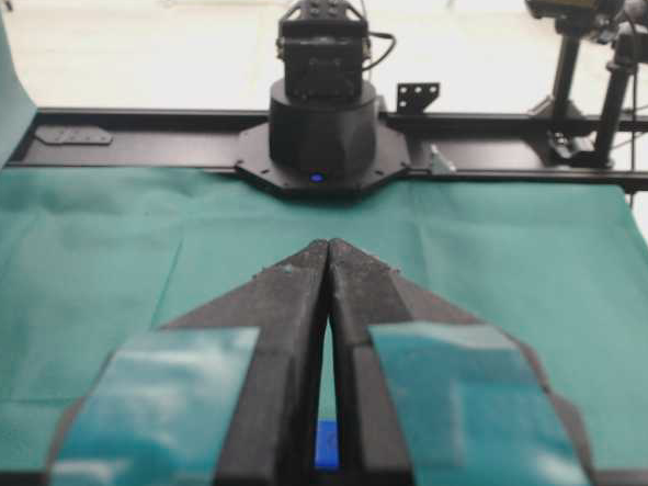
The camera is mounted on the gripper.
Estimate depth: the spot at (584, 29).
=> 28.8 in from the camera.
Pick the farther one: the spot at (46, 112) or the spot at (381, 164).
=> The spot at (46, 112) is farther.
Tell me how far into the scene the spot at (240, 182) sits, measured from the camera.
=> Somewhere near 31.6 in.
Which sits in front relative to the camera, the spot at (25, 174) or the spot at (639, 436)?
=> Should be the spot at (639, 436).
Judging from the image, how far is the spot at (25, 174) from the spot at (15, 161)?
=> About 2.4 in, straight-line.
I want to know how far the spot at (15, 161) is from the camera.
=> Somewhere near 33.6 in.
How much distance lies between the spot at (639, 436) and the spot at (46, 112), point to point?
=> They're about 39.5 in apart.
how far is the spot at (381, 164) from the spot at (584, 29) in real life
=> Around 10.2 in, point to point.
